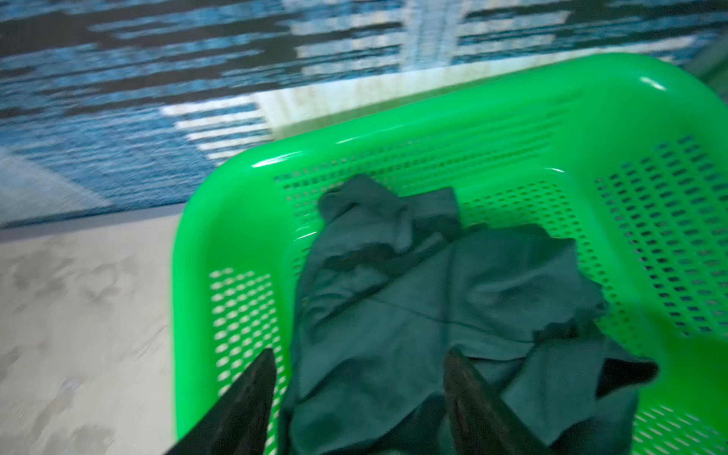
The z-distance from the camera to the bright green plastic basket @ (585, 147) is 9.0 inches.
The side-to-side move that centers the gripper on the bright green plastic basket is 8.0 inches to the right.
